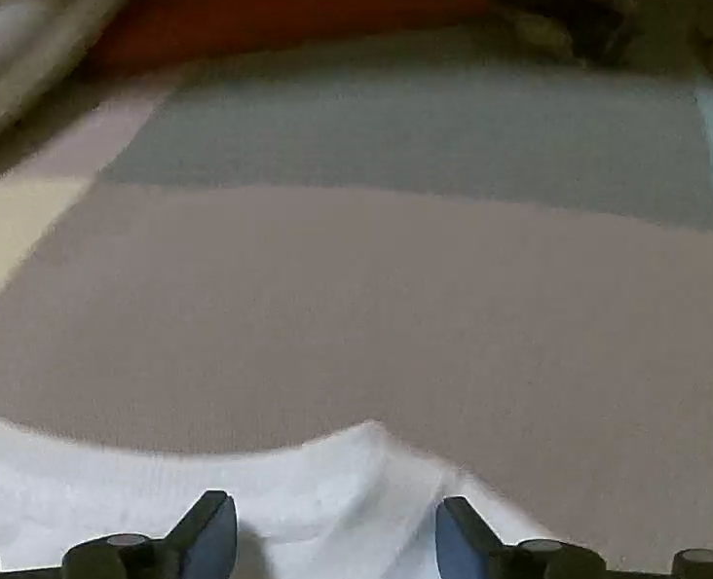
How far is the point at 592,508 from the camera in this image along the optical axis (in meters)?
0.158

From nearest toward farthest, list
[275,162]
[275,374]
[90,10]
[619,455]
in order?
[619,455]
[275,374]
[275,162]
[90,10]

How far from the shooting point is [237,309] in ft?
0.702

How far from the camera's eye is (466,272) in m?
0.217

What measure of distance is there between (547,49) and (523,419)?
0.648 ft

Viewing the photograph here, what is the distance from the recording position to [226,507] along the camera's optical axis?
0.120m

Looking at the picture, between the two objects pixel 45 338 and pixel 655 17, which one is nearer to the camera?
pixel 45 338

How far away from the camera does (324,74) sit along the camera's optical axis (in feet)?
1.034

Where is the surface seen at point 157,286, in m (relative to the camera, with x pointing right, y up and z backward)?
(-0.063, 0.001, -0.225)

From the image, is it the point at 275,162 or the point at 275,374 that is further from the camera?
the point at 275,162

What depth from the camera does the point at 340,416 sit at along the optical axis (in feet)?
0.601

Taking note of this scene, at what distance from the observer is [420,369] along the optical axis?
0.629 ft

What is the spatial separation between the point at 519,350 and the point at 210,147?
0.497 feet

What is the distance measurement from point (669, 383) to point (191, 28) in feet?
0.942

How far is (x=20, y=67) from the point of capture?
293 millimetres

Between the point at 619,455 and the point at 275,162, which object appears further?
the point at 275,162

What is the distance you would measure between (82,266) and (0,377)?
50 millimetres

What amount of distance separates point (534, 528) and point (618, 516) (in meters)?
0.021

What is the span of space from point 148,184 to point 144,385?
99mm

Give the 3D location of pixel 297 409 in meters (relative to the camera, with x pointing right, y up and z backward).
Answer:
(-0.015, -0.031, -0.186)

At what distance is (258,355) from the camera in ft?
0.657

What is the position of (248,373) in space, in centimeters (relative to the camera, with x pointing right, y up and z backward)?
(-2.9, -2.3, -19.6)

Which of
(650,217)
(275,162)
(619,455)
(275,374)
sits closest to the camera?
(619,455)
